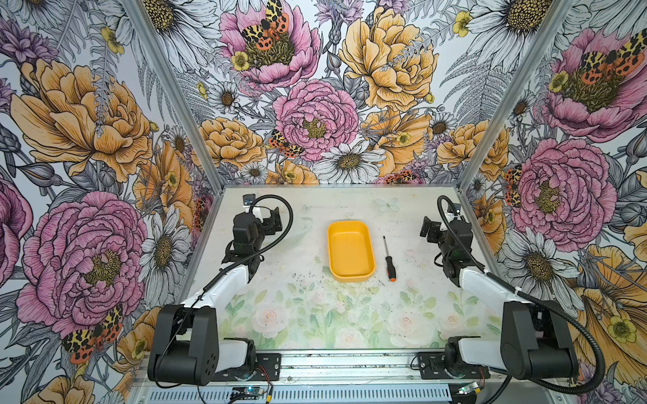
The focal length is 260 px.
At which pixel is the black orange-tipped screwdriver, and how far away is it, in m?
(392, 274), 0.924 m
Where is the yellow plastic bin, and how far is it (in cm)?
(351, 258), 97.8 cm
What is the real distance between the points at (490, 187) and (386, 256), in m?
0.540
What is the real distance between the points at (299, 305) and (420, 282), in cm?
44.2
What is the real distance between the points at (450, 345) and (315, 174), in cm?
85.9
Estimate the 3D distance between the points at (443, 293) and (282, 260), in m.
0.598
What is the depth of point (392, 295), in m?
0.902
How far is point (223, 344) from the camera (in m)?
0.546
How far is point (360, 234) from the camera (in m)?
1.049
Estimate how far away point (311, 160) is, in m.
1.168
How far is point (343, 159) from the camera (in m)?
1.164
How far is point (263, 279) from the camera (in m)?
0.937
